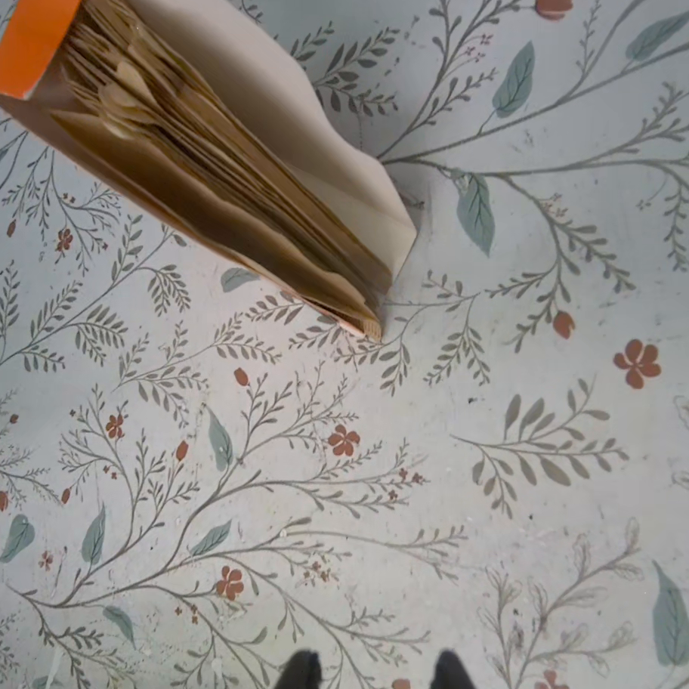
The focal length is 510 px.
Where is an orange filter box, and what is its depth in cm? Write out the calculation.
Pixel: (208, 145)
Edges: (161, 221), (275, 42)
Size in pixels = sqrt((275 - 161)**2 + (221 - 42)**2) = 212 px
Physical size ~ 6.6 cm
Distance = focal length * physical size / size in pixels = 510 * 6.6 / 212 = 15.9 cm
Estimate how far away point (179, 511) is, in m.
0.27
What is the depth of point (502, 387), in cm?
21.6
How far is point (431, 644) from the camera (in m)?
0.22
